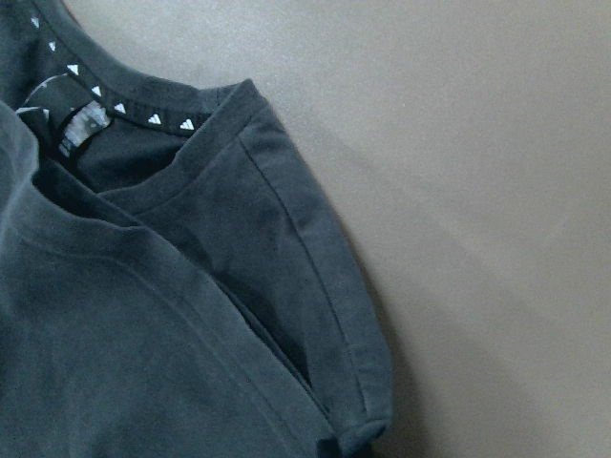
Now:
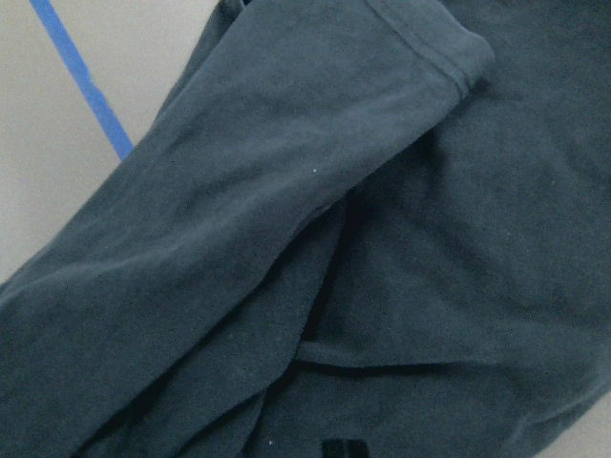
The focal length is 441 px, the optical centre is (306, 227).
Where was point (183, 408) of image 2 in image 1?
out of view
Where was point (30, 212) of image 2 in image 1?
out of view
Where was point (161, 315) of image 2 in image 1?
out of view
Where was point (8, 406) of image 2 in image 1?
out of view
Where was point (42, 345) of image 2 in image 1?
out of view
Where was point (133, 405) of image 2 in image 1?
out of view
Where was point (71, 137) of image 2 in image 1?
out of view
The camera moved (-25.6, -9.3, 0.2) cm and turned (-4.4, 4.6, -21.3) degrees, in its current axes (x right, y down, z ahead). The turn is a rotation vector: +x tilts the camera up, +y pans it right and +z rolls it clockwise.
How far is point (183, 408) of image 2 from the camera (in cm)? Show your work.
In image 1: out of view, so can't triangulate
Estimated depth ≈ 16.5 cm
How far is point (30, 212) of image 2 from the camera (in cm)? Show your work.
In image 1: out of view, so can't triangulate
Estimated depth ≈ 23.9 cm
